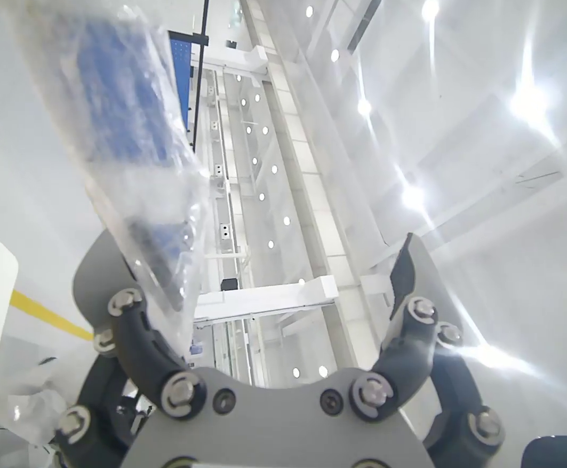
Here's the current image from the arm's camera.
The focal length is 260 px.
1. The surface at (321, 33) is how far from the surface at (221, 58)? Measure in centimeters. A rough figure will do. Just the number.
442
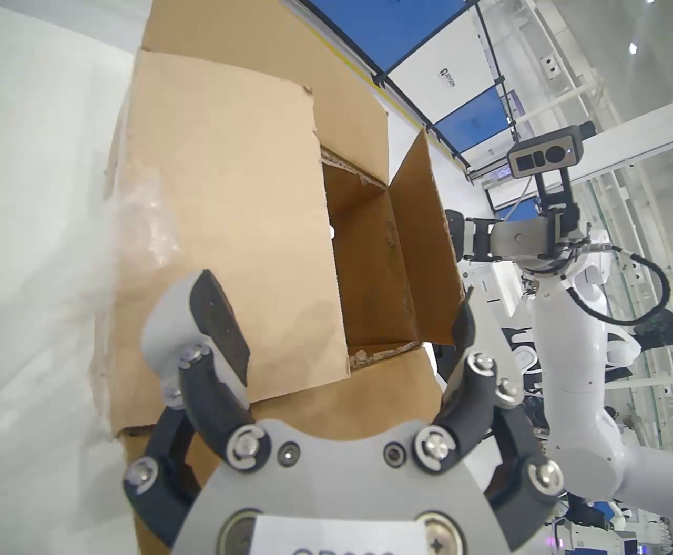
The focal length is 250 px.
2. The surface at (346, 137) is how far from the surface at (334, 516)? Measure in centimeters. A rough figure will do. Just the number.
34
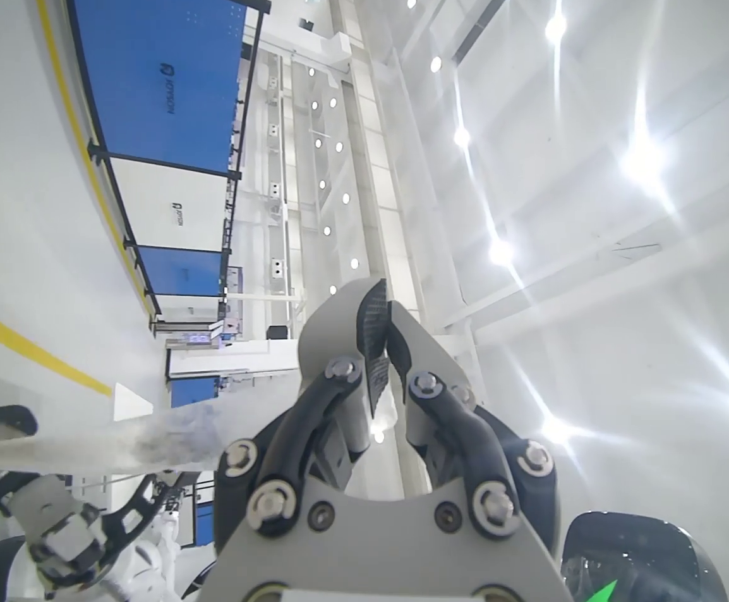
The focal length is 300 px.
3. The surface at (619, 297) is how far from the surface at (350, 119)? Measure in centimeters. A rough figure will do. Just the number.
980
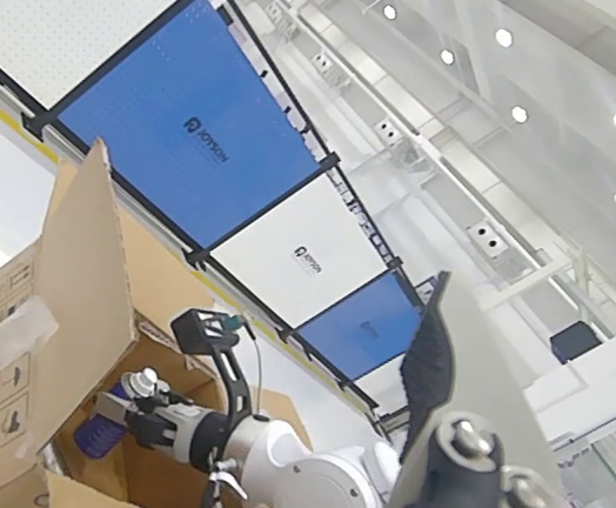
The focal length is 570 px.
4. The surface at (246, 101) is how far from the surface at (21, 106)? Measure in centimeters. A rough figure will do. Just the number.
117
